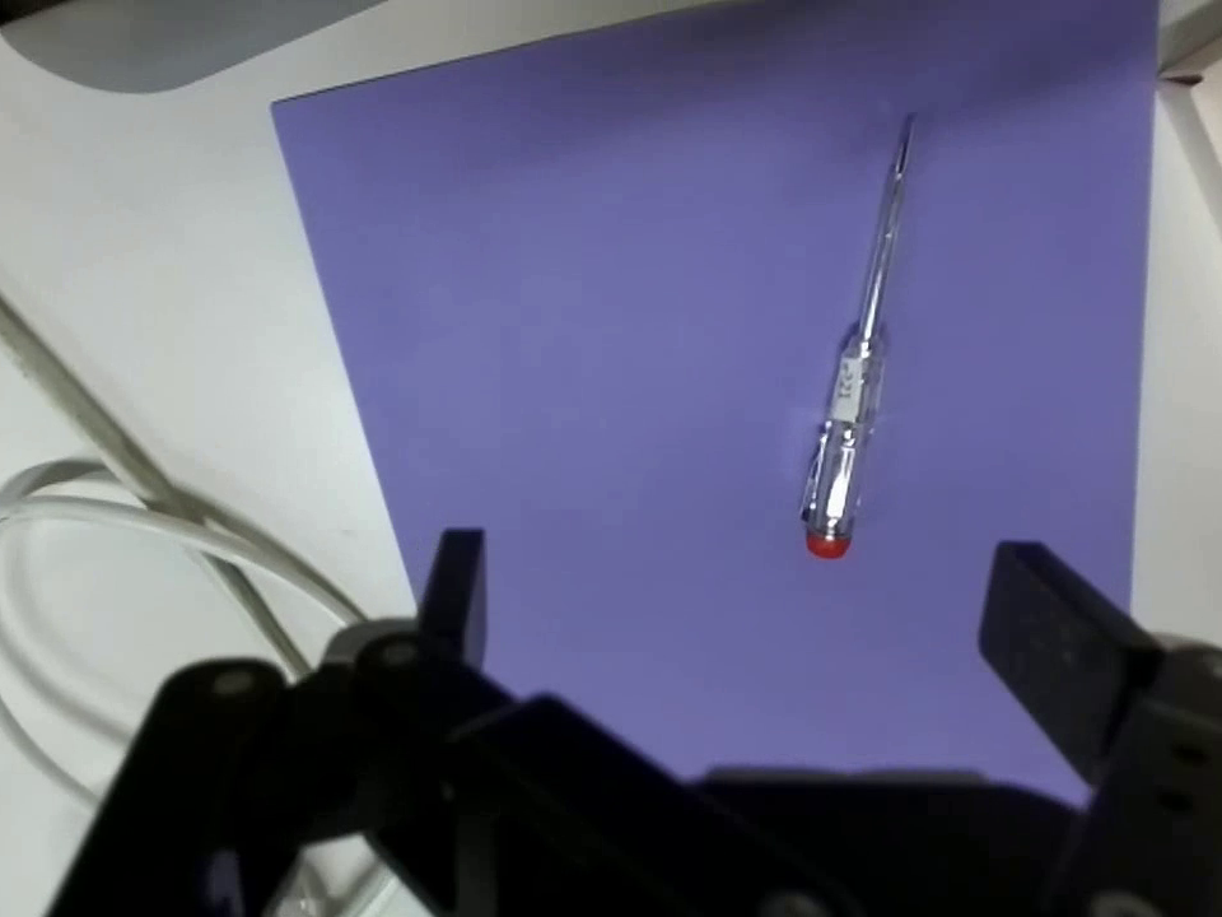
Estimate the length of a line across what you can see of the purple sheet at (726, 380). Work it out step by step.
Real size ~ 26.5 cm
Endpoints: (345, 363), (1137, 399)
Size in pixels = sqrt((1137 - 345)**2 + (399 - 363)**2) = 793 px
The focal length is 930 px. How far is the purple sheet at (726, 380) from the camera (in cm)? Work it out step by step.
Depth = focal length * real size / size in pixels = 930 * 26.5 / 793 = 31.1 cm
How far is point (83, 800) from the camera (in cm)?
39.3
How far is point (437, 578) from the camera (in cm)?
13.7
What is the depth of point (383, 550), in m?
0.35
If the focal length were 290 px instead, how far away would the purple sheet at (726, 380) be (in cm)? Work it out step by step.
Depth = focal length * real size / size in pixels = 290 * 26.5 / 793 = 9.7 cm
